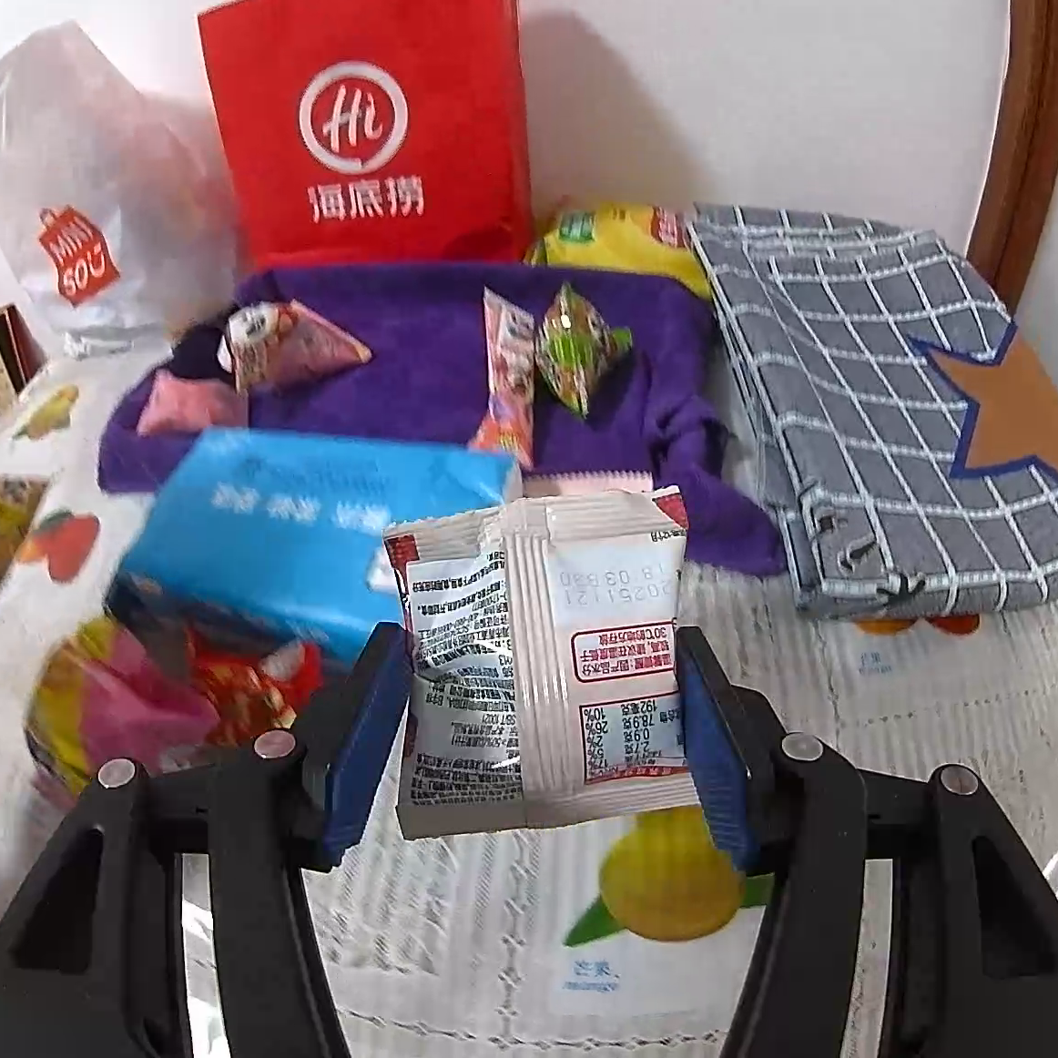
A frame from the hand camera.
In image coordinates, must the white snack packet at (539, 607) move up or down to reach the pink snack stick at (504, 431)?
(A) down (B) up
(B)

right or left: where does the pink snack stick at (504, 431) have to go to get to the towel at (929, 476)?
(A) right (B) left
(A)

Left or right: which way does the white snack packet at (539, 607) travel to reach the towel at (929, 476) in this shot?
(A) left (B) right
(B)

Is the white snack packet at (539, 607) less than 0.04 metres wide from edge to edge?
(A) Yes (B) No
(B)

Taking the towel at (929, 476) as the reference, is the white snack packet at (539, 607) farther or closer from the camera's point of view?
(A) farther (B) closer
(B)

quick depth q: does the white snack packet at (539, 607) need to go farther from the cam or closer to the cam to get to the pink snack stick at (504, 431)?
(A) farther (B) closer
(A)

